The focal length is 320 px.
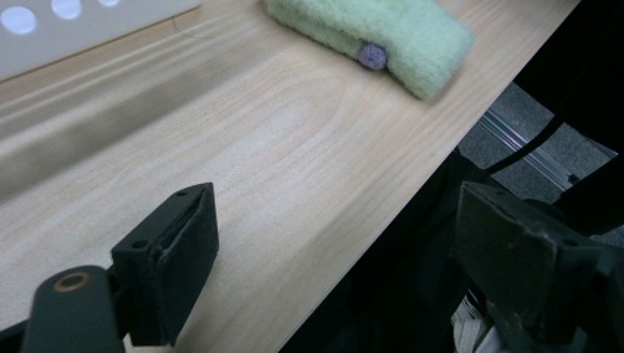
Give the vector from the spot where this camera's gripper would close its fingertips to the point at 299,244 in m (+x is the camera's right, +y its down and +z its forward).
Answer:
(-0.014, 0.017, 0.004)

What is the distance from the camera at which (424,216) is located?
0.25m

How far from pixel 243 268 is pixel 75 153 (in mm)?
71

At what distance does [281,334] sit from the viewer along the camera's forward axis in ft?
0.34

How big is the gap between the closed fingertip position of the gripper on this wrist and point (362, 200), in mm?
22

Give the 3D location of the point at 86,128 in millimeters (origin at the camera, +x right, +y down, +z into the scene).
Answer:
(-82, -18, 115)

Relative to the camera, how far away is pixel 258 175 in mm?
125

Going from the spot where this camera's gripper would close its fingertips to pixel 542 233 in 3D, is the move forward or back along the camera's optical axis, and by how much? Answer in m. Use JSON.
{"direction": "back", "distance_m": 0.048}

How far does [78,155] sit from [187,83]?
0.05 meters

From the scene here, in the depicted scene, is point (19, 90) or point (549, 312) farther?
point (19, 90)

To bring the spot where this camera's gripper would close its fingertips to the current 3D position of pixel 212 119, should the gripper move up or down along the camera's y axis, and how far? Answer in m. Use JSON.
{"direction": "up", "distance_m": 0.031}

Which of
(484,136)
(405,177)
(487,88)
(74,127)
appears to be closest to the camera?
(74,127)

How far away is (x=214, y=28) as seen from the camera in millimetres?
153

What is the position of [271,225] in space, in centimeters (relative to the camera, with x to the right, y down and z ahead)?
(-1.5, 1.8, 11.7)

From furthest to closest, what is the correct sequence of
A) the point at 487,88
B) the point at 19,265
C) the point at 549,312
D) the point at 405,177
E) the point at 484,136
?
the point at 484,136 > the point at 487,88 > the point at 405,177 > the point at 19,265 > the point at 549,312

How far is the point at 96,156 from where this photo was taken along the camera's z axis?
0.11m

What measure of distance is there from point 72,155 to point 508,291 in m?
0.14

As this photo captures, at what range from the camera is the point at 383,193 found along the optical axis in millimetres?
136

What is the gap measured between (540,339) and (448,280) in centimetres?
16.7

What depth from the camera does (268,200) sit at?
4.78 inches

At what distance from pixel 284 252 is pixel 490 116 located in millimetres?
1250

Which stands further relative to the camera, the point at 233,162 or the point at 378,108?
the point at 378,108

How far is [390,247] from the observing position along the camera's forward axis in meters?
0.23

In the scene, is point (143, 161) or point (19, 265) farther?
point (143, 161)

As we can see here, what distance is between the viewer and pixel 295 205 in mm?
123

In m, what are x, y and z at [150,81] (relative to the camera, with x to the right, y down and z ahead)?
(-0.067, -0.039, 0.131)

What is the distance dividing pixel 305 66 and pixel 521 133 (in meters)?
1.26
